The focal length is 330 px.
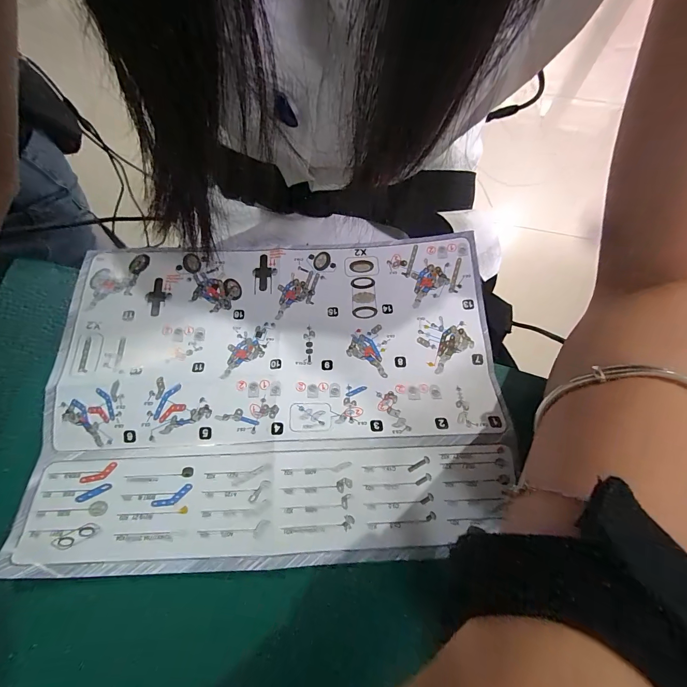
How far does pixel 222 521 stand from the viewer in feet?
0.468

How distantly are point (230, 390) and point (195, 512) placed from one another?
57 mm

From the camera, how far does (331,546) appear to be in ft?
0.463

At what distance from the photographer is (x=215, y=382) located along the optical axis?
0.550ft

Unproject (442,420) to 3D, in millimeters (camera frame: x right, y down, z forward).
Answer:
(49, 38, 163)

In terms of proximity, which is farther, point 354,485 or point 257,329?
point 257,329

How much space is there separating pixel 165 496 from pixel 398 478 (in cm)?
10.8

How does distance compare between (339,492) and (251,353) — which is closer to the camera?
(339,492)

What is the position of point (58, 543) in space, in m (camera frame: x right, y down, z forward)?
(-0.123, 0.087, 0.137)

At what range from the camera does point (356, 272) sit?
199 mm

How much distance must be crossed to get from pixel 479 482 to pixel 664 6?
0.209m

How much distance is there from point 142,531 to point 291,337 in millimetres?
113

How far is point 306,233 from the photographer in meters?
0.273

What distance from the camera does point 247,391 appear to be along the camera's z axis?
0.166 m

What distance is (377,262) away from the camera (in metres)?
0.201

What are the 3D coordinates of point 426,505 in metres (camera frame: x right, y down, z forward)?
(0.038, 0.074, 0.151)

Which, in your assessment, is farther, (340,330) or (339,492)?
(340,330)

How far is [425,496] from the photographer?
15.2 cm

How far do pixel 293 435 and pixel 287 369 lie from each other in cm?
3.5

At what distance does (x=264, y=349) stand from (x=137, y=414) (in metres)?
0.070

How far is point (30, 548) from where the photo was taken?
0.135 meters
